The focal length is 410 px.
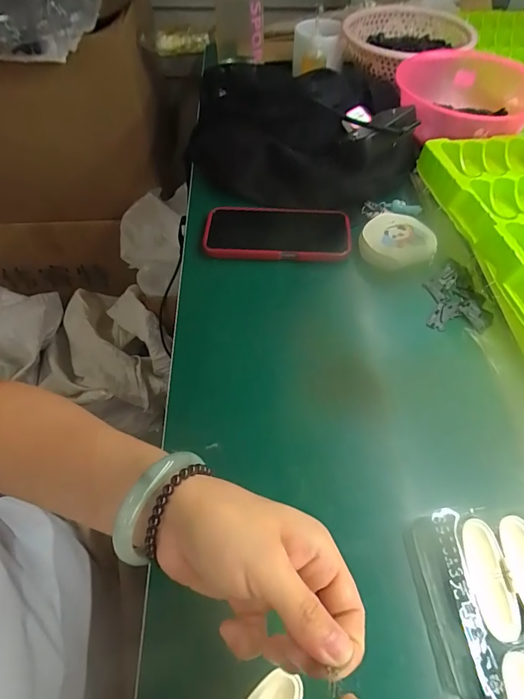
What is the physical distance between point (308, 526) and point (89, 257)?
1083mm

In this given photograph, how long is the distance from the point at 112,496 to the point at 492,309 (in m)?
0.39

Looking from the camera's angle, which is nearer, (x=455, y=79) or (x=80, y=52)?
(x=455, y=79)

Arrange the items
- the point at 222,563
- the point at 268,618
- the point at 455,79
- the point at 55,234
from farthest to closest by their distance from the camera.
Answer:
the point at 55,234, the point at 455,79, the point at 268,618, the point at 222,563

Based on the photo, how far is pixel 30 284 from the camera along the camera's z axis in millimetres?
1187

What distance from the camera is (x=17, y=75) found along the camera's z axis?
77.1 centimetres

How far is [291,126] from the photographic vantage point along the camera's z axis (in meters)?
0.49

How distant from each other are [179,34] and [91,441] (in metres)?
0.85

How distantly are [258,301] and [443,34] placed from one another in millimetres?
627

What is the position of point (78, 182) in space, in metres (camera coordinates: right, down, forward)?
(-0.460, -0.418, 1.040)

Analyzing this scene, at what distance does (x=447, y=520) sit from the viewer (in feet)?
0.93

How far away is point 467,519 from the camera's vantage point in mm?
284

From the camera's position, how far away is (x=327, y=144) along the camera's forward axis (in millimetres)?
474

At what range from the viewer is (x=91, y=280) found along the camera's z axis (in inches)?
46.30

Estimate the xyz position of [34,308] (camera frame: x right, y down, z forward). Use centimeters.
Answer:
(-52.4, -9.4, 95.6)

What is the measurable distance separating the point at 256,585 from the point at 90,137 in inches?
38.94

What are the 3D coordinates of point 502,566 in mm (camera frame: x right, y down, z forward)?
(158, 142, 272)

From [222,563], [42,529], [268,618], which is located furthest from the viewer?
[42,529]

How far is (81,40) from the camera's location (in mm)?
701

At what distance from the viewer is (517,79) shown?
1.909 ft

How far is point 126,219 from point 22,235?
1.106 ft

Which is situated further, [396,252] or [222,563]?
[396,252]

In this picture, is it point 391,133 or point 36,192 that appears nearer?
point 391,133
